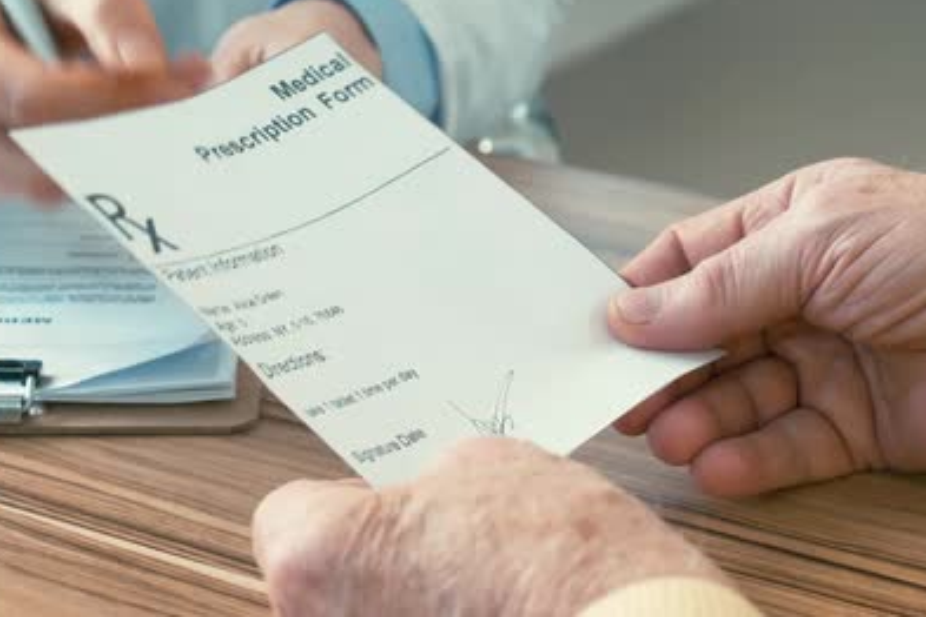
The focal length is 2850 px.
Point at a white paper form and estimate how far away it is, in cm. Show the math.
Pixel: (361, 262)
Opposite edges: (31, 130), (625, 408)
Span in pixels = sqrt((625 - 31)**2 + (408 - 130)**2) = 656 px
True span ~ 20.3 cm
Depth = focal length * true span / span in pixels = 2850 * 20.3 / 656 = 88.2 cm
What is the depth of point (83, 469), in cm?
90.7
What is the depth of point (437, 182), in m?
0.912
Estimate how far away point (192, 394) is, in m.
0.943
